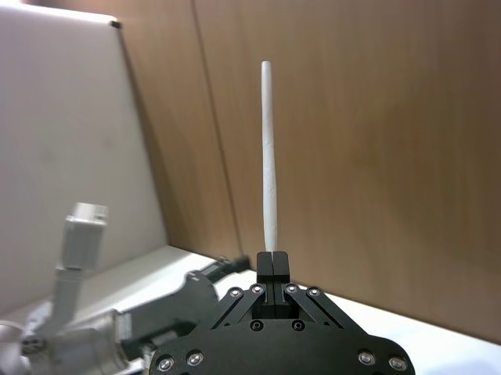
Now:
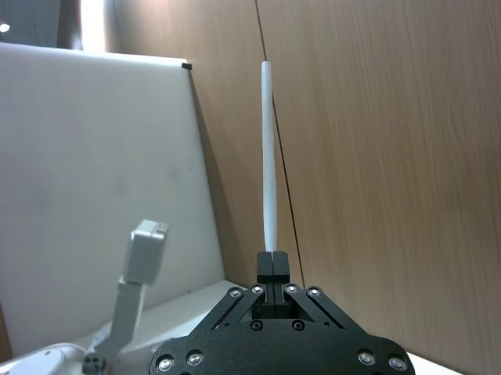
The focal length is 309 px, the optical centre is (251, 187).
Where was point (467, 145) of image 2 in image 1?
[372, 106]
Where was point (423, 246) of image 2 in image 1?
[339, 199]
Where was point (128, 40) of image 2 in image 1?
out of view
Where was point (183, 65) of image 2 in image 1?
[112, 23]
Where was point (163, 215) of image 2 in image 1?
[99, 183]
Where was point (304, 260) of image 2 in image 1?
[240, 220]
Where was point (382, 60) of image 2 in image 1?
[302, 24]
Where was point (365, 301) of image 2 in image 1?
[293, 253]
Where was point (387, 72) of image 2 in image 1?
[307, 36]
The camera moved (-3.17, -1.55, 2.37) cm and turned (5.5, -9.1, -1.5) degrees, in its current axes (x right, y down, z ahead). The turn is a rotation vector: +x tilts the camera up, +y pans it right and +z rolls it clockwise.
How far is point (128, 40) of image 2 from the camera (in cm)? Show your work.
In image 1: out of view, so can't triangulate
Depth ≈ 133.6 cm
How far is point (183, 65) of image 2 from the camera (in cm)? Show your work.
In image 1: (112, 23)
Lens distortion: small
With the camera's turn undone = (112, 23) rotated by (-5.5, 9.1, 1.5) degrees = (176, 64)
Shift in x = 176 − 183 = -7 px, too small to triangulate
Depth ≈ 92.2 cm
